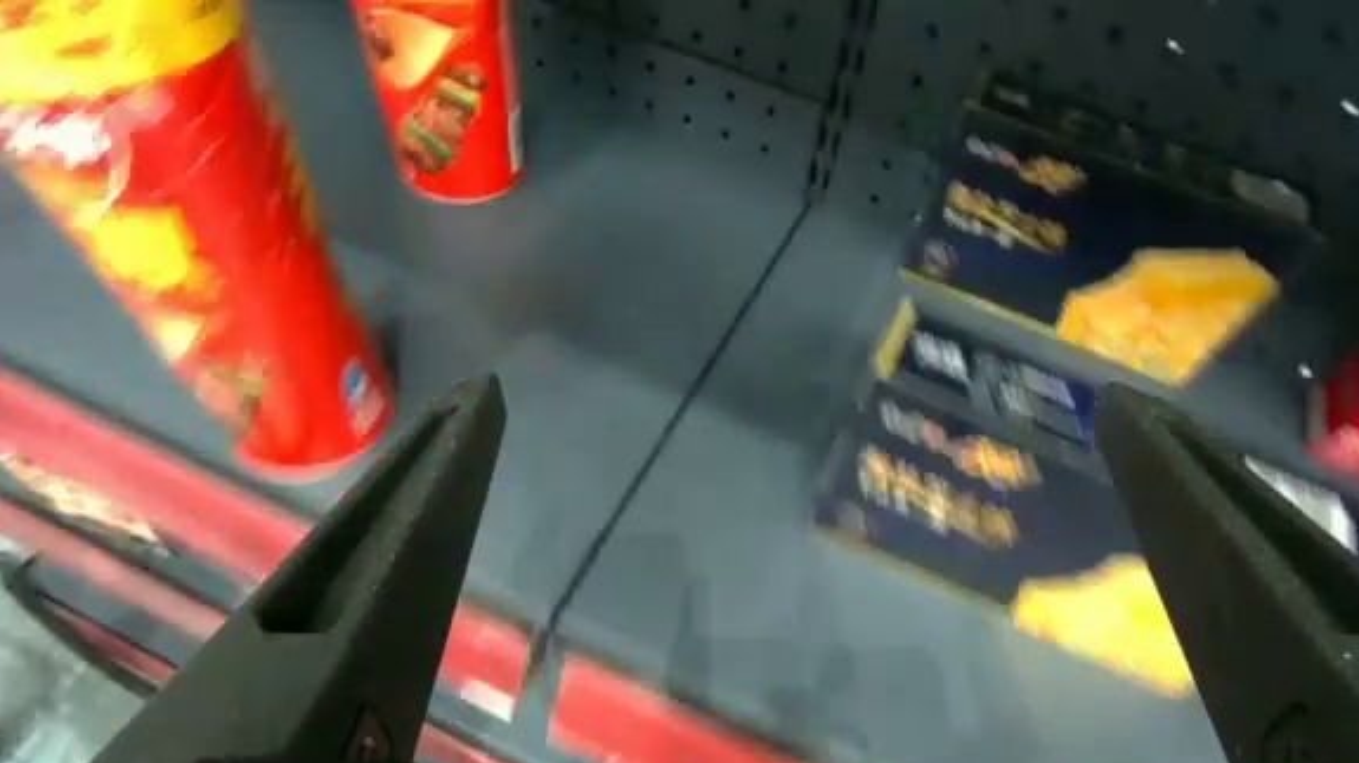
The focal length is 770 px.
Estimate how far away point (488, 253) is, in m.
0.39
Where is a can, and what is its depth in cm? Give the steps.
Position in the image: (436, 43)
Edges: (382, 104), (516, 91)
Apparent size = √((516 - 382)² + (104 - 91)²) = 135 px
Actual size ≈ 6.4 cm
Depth = focal length · actual size / apparent size = 770 · 6.4 / 135 = 36.5 cm
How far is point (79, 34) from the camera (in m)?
0.15
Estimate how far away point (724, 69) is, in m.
0.41
